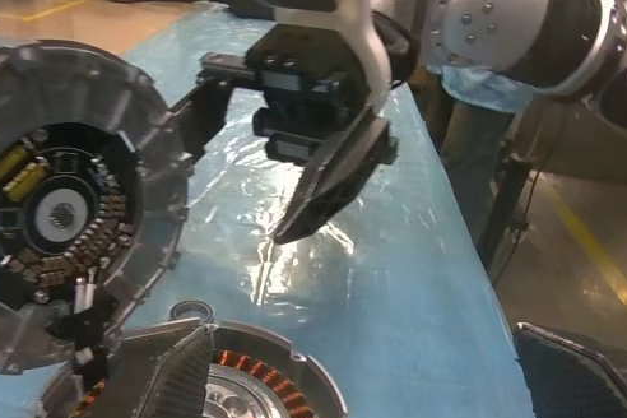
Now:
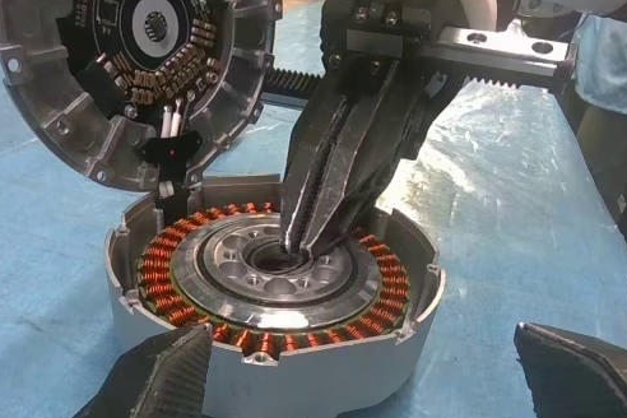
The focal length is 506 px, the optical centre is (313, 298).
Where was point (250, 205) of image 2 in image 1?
hidden
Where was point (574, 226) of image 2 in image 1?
[454, 288]
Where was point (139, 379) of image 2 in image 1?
on the gripper
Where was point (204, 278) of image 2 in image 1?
out of view
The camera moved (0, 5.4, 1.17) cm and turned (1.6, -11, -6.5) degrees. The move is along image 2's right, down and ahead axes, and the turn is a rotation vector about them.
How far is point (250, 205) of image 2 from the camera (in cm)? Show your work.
Same point in image 1: hidden, so can't triangulate
Depth ≈ 16.9 cm
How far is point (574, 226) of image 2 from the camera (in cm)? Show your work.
Same point in image 1: (454, 288)
Lens distortion: small
Without the rotation = (454, 288) rotated by (-1.6, 11, 6.5) degrees = (565, 325)
Shift in y = 325 − 226 = 99 px
Pixels from centre = 325 − 298 = 27 px
Depth = (focal length × move down − pixels from centre × move ahead) / shift = (506 × 5.4 − 27 × 1.17) / 99 = (2732.4 − 31.59) / 99 = 2700.81 / 99 = 27.3 cm
